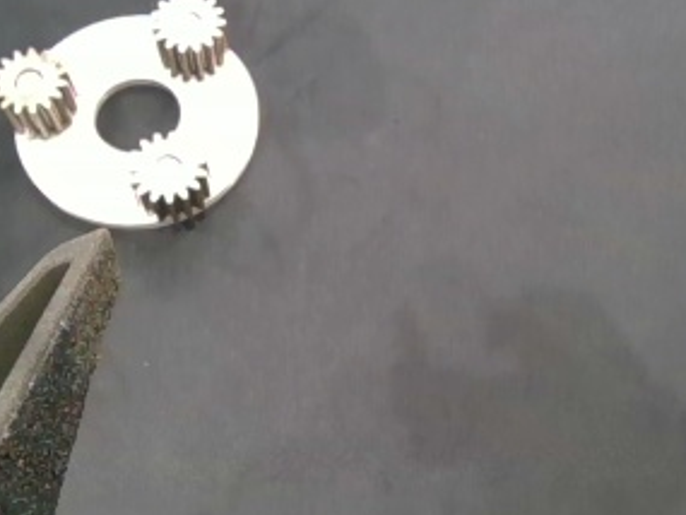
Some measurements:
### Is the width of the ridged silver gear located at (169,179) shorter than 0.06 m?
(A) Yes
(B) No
A

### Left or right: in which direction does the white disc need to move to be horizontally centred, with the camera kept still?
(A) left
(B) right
B

